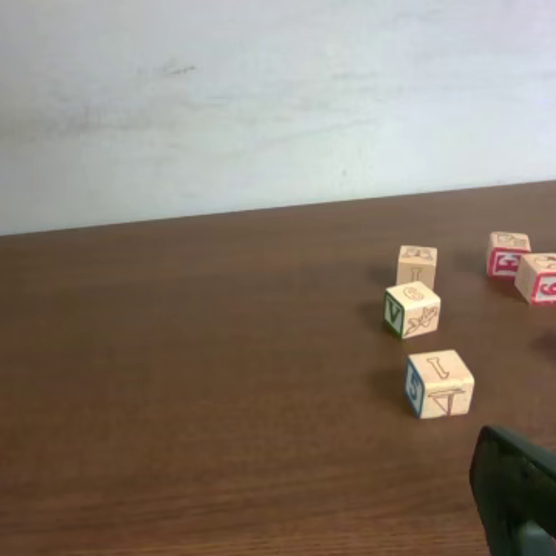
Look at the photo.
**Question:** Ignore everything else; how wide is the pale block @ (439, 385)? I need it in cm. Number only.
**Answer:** 4.2

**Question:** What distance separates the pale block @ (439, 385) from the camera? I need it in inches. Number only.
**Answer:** 12.2

